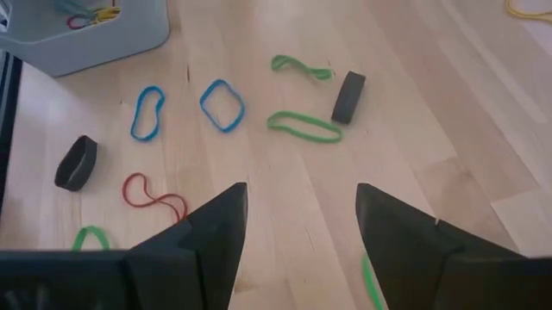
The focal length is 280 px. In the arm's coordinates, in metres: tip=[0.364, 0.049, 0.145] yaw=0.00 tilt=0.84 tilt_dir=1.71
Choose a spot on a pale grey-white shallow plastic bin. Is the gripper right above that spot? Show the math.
Pale grey-white shallow plastic bin: pixel (62, 50)
Where the gripper would land: (313, 253)
Offset right in the image ≈ -0.283 m
Offset up in the image ≈ 0.226 m
Image right, in the arm's axes = (cos(yaw), sin(yaw)) = (cos(0.00), sin(0.00)) = (1.000, 0.000)
Image up, in the arm's axes = (-sin(yaw), cos(yaw)) = (0.000, 1.000)
Move = offset right × image right + offset up × image up = -0.283 × (1.000, 0.000) + 0.226 × (0.000, 1.000) = (-0.283, 0.226) m
Goal = tip + move = (0.364, 0.049) + (-0.283, 0.226) = (0.081, 0.275) m
Length of the move = √((-0.283)² + 0.226²) = 0.362 m
Lined up (within 0.02 m)? 0.362 ≥ 0.02, so no
